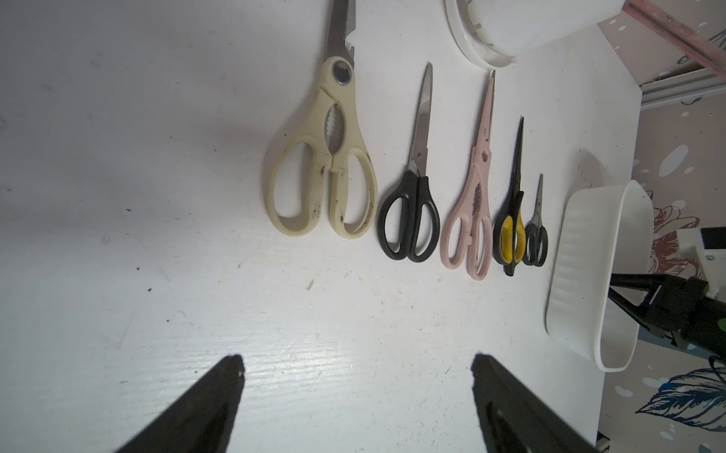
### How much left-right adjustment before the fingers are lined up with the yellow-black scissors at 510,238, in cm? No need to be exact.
18 centimetres to the right

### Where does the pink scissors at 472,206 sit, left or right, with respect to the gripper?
right

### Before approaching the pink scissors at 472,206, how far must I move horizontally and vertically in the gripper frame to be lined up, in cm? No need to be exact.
12 centimetres to the right and 2 centimetres down

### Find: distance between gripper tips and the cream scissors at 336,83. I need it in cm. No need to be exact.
16 centimetres

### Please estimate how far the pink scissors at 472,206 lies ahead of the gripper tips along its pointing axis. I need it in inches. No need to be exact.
7 inches

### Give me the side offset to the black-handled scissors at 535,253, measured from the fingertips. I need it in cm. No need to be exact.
24 centimetres to the right

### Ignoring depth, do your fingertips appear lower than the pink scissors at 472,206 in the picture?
yes

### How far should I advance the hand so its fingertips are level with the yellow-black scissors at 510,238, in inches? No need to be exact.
8 inches

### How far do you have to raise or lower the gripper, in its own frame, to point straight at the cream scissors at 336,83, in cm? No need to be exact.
9 centimetres up

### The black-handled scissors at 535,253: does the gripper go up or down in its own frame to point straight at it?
down

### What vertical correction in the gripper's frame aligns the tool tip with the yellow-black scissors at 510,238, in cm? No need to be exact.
6 centimetres down

